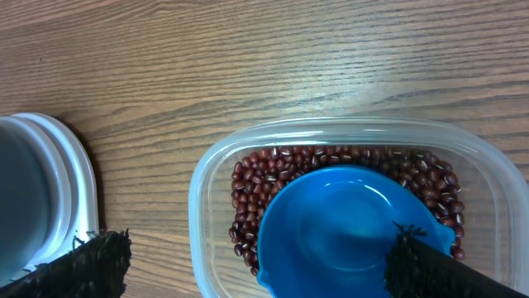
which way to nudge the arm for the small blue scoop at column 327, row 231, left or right right
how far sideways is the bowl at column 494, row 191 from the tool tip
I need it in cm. 9.9 cm right
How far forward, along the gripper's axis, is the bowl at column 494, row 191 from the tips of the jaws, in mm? 25 mm
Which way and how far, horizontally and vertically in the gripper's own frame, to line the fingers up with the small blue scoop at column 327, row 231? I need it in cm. 3.6 cm right, then 3.4 cm down
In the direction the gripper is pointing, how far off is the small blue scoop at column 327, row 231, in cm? 4.6 cm
